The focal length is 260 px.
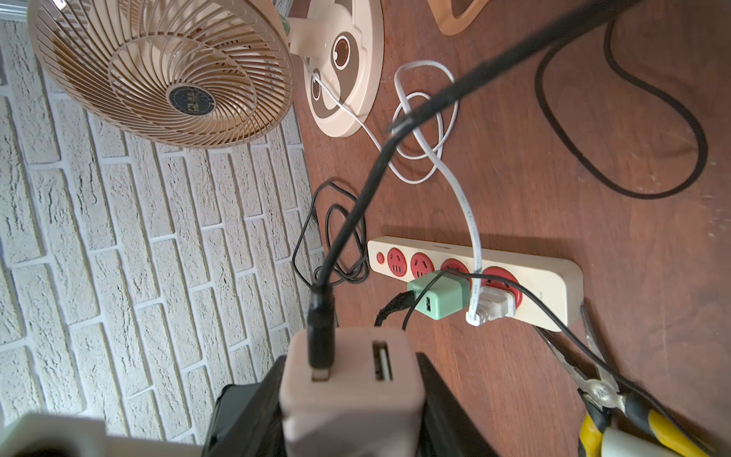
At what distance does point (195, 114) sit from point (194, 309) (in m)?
0.403

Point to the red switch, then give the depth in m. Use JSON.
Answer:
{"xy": [380, 258], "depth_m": 0.366}

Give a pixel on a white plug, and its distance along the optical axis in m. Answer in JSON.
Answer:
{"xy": [490, 306], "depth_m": 0.208}

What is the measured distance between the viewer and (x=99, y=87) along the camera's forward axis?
264 millimetres

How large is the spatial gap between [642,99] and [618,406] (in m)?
0.194

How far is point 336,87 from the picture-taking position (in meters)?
0.393

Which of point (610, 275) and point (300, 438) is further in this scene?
point (610, 275)

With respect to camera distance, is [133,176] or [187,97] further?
[133,176]

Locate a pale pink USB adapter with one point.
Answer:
(341, 368)

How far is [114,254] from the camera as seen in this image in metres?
0.486

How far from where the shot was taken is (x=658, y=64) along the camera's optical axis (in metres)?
0.148

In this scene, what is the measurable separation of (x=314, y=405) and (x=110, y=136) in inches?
25.51

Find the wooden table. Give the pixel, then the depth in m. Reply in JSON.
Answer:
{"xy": [613, 245], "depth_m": 0.177}

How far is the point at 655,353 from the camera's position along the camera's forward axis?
0.170 metres

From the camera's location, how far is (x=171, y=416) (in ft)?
1.719

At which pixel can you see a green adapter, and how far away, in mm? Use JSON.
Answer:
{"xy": [438, 295], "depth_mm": 225}

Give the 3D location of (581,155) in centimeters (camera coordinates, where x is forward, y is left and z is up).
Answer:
(18.3, -16.3, 4.6)

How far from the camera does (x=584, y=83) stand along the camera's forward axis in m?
0.175

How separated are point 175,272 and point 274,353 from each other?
284mm

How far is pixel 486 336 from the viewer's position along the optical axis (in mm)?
274

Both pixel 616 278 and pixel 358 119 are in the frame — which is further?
pixel 358 119

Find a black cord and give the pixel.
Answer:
(356,206)

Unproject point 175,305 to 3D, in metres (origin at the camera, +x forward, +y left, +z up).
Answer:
(0.532, 0.369, -0.156)
